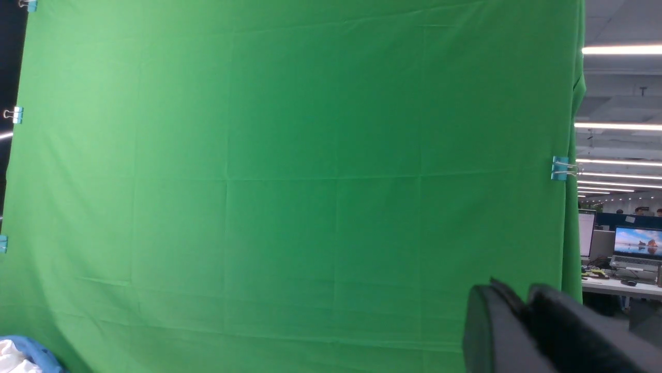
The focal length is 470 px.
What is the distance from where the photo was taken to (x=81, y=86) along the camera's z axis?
3.080 feet

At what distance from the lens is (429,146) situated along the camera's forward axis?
2.317ft

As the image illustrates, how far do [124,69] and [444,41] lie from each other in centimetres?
60.0

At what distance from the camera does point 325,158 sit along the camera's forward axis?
29.87 inches

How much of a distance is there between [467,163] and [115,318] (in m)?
0.705

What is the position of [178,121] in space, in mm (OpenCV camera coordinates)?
(-294, -133, 854)

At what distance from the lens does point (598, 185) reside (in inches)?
213.58

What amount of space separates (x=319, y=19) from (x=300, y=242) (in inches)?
14.39

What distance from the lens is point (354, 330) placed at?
2.421ft

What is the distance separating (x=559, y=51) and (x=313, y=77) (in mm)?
367

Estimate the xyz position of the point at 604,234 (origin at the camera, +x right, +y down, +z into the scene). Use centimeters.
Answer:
(156.2, 23.3, 279.5)

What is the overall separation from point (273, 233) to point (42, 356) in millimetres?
545

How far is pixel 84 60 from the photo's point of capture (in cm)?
94.0

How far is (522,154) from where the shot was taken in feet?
2.182

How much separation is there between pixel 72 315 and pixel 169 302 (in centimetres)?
23.7

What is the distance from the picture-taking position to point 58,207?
0.950m

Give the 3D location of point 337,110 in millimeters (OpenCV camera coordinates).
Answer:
(-5, -137, 754)

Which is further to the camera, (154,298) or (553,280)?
(154,298)

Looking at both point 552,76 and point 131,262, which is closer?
point 552,76

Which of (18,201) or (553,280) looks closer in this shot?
(553,280)

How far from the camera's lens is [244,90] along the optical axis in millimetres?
810
